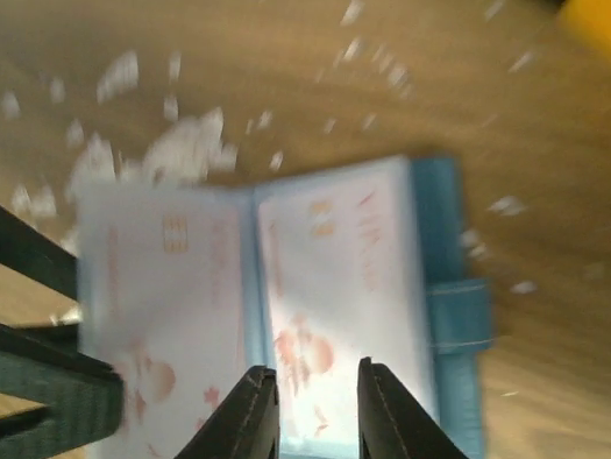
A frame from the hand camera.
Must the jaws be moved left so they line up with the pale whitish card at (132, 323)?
Yes.

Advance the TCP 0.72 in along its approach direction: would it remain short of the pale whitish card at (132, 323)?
Yes.

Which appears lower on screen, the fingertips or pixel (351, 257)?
The fingertips.

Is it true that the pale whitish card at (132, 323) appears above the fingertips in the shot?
Yes.

